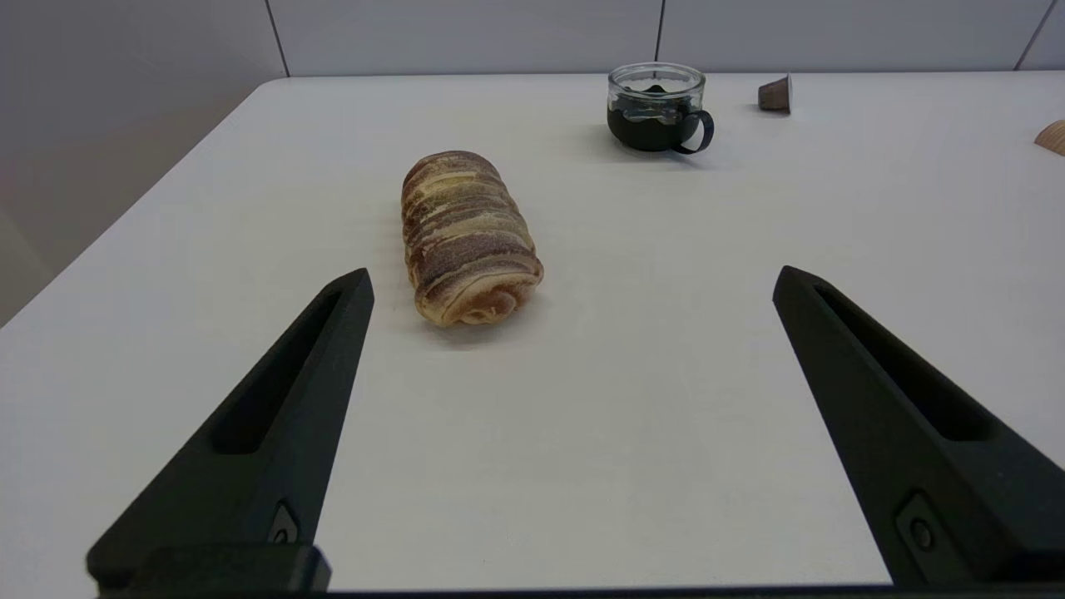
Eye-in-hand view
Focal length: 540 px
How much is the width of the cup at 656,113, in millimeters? Approx. 72 millimeters
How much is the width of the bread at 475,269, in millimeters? Approx. 67 millimeters
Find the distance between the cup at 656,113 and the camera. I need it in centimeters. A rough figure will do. Approx. 41 centimeters
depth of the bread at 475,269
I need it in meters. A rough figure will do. Approx. 0.26 meters
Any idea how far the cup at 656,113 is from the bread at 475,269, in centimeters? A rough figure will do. Approx. 23 centimeters
